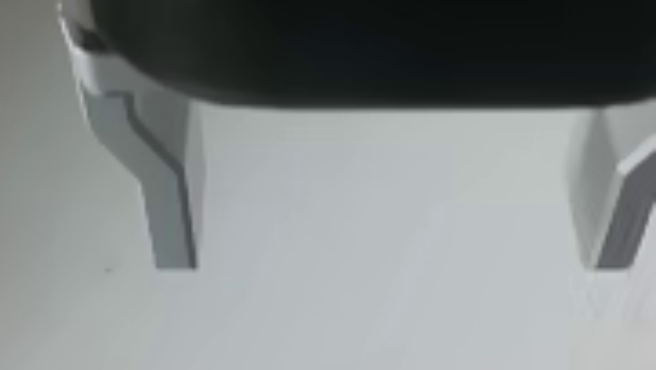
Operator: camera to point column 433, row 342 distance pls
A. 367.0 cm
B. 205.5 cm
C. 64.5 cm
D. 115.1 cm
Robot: D
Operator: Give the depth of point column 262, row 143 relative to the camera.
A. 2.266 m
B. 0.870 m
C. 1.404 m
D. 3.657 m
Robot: C
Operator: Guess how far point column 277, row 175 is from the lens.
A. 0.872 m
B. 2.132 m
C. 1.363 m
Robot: C
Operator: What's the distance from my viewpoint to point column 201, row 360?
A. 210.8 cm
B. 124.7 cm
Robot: B
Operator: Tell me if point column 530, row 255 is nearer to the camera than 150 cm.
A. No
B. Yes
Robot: B
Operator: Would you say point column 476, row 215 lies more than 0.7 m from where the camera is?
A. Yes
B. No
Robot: A
